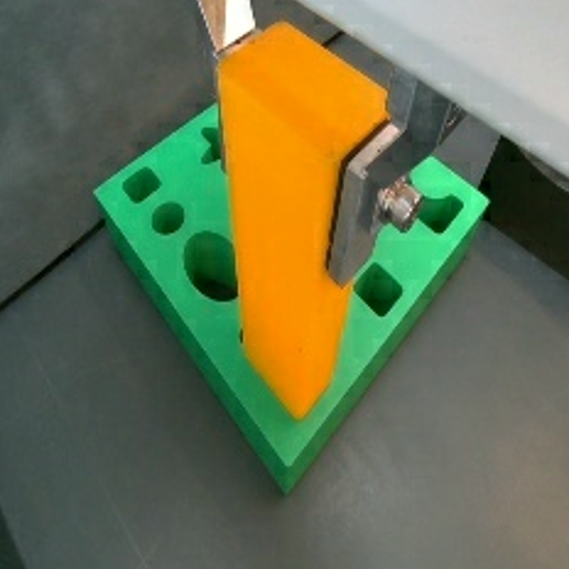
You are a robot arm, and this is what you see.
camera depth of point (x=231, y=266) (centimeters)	30.7
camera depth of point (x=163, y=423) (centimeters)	27.5
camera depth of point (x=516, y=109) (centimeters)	6.3
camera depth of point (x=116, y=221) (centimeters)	29.5
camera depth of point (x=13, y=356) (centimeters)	29.5
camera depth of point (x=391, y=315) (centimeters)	26.3
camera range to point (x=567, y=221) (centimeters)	32.3
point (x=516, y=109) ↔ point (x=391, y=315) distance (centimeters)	20.6
